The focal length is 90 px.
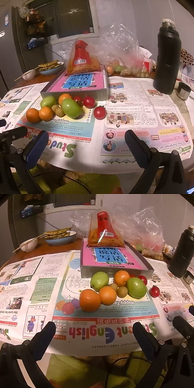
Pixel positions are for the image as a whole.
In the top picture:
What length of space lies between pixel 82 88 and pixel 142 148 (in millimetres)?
278

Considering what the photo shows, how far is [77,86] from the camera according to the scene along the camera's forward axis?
337 mm

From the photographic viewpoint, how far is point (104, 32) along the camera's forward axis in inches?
14.42

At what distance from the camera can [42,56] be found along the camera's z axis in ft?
3.851

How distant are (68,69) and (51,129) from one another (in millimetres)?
339

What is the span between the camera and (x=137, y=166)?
116mm

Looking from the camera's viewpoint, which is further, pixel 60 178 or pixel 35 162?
pixel 60 178

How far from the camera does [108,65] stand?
16.74 inches

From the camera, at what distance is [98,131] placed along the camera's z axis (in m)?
0.188

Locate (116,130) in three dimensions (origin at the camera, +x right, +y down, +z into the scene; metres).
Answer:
(0.043, 0.072, 0.185)

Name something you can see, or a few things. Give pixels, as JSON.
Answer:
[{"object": "tall black vacuum flask", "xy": [167, 60]}]

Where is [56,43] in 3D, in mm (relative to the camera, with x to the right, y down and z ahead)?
(-625, -885, 1181)

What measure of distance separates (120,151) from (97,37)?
1.453 meters

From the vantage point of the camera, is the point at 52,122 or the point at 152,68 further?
the point at 152,68

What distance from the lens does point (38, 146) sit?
6.8 centimetres

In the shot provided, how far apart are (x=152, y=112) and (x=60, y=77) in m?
0.418

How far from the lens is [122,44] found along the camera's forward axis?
0.344 m

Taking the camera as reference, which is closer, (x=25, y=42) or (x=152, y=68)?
(x=152, y=68)
